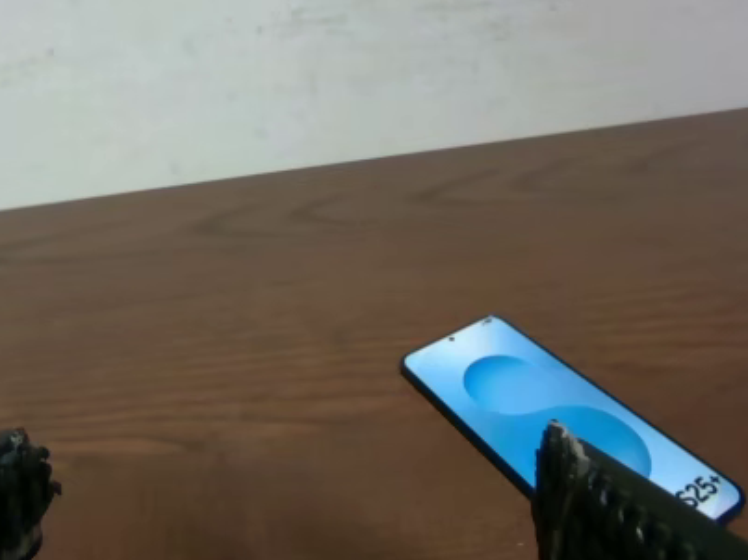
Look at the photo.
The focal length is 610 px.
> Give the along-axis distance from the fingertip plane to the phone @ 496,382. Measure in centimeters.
19.2
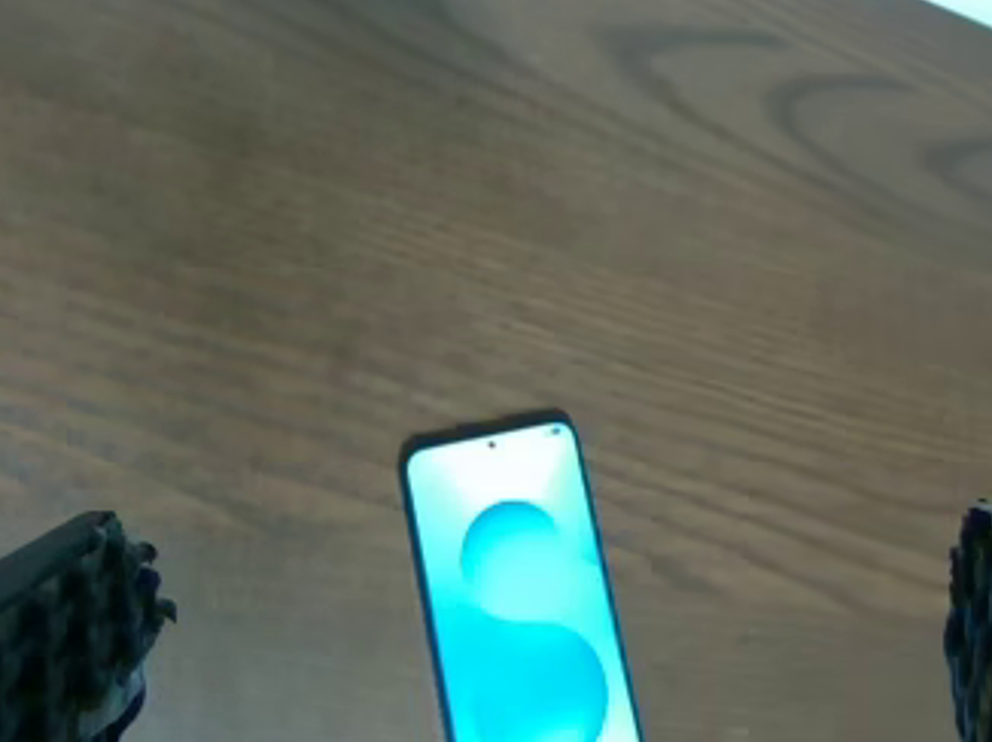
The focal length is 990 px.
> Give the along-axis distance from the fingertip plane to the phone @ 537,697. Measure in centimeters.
18.6
